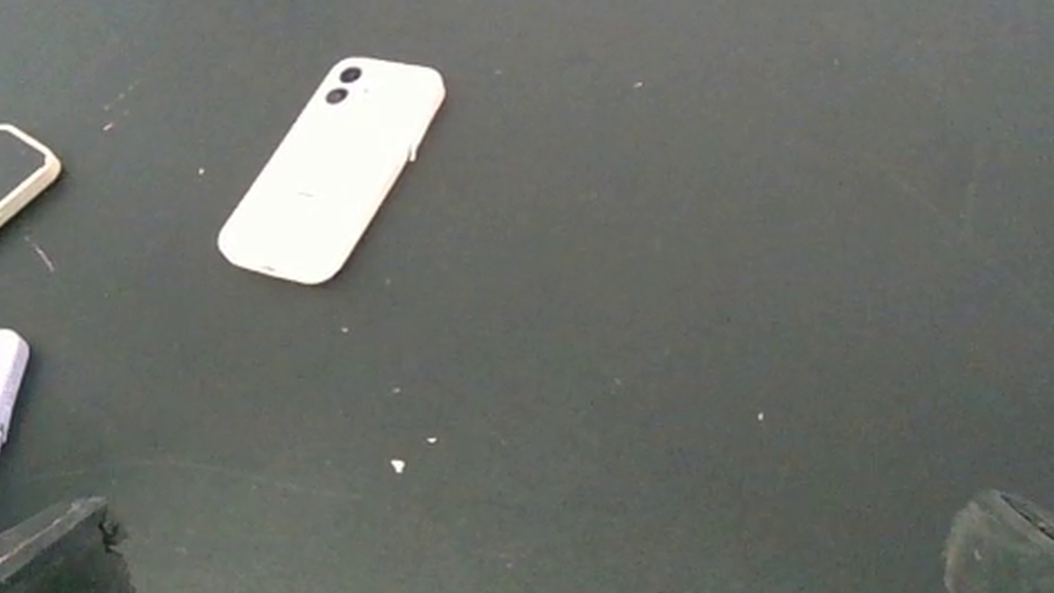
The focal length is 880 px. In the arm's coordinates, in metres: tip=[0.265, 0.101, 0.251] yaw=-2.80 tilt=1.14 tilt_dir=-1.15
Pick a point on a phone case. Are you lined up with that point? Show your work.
Phone case: pixel (294, 229)
Spot straight below the gripper: below the picture
Gap right in the picture ≈ -0.170 m
Gap up in the picture ≈ 0.259 m
Picture right, in the arm's axes = (cos(yaw), sin(yaw)) = (cos(-2.80), sin(-2.80)) = (-0.942, -0.335)
Picture up, in the arm's axes = (-sin(yaw), cos(yaw)) = (0.335, -0.942)
Move = gap right × picture right + gap up × picture up = -0.170 × (-0.942, -0.335) + 0.259 × (0.335, -0.942) = (0.247, -0.187) m
New position = tip + move = (0.265, 0.101) + (0.247, -0.187) = (0.512, -0.086) m
Length of the move = √(0.247² + (-0.187)²) = 0.310 m
Lined up (within 0.02 m)? 0.310 ≥ 0.02, so no
